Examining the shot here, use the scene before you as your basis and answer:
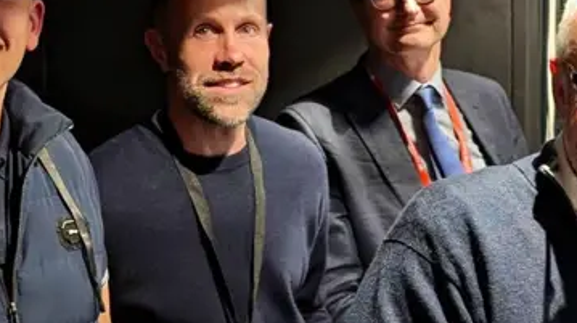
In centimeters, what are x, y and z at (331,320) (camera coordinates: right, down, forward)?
(8, 31, 217)

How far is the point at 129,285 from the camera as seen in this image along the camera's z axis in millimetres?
1971

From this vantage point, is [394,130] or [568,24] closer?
[568,24]

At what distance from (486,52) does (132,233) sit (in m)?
1.27

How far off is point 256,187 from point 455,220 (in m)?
0.73

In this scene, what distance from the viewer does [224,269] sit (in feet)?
6.57

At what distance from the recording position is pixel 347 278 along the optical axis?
225 centimetres

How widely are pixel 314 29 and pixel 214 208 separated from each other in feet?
3.21

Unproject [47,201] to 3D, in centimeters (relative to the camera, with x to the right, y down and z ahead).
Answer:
(-35, 6, 165)

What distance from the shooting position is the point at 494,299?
137 cm

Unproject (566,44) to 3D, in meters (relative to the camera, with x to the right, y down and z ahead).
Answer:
(0.36, -0.15, 1.43)

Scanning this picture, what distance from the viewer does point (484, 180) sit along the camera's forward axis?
4.84 feet

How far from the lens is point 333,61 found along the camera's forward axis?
114 inches

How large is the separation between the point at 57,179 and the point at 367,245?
0.78 m

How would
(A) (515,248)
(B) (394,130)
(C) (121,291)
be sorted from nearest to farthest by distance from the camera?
1. (A) (515,248)
2. (C) (121,291)
3. (B) (394,130)

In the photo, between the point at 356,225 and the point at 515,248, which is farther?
the point at 356,225

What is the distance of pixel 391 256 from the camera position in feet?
4.65

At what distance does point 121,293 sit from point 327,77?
1.10m

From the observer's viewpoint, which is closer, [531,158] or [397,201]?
[531,158]

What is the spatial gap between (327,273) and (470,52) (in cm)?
92

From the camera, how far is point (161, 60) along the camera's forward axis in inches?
84.7

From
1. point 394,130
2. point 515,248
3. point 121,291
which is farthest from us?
point 394,130

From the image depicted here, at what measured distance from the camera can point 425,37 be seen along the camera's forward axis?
7.82 ft
